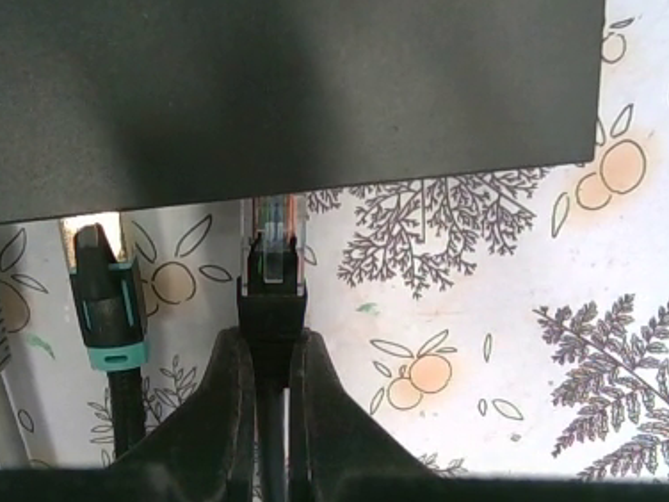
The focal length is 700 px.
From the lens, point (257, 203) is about 12.4 cm away.
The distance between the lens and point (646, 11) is 13.8 cm.
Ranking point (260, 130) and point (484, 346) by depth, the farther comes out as point (484, 346).
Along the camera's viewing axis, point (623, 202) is 15.1 cm out.
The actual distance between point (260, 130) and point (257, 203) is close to 1.8 cm.
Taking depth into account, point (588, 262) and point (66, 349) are 11.4 cm apart.
